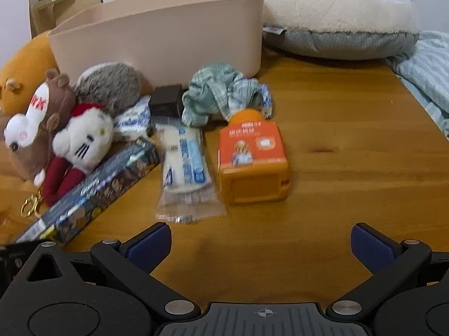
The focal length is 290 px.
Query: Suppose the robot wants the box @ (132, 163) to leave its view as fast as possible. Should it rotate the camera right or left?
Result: right
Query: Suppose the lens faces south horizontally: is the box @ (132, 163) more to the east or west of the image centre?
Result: east
